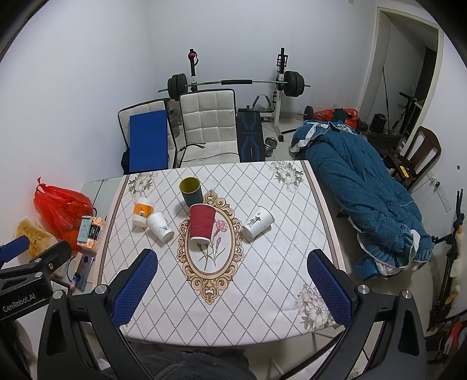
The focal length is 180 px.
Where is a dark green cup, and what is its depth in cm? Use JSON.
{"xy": [190, 186], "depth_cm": 62.5}
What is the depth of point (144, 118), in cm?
112.1
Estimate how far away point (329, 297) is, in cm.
7.6
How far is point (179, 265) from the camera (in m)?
0.54
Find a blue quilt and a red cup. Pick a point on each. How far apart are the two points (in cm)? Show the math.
Blue quilt: pixel (385, 215), depth: about 90.9 cm
Red cup: pixel (201, 214), depth: about 56.6 cm
Difference in the image plane: about 116.1 cm
Depth difference = 90.9 - 56.6 = 34.3 cm
Straight-line distance = sqrt(difference in the image plane^2 + depth difference^2) = sqrt(116.1^2 + 34.3^2) = 121.1 cm
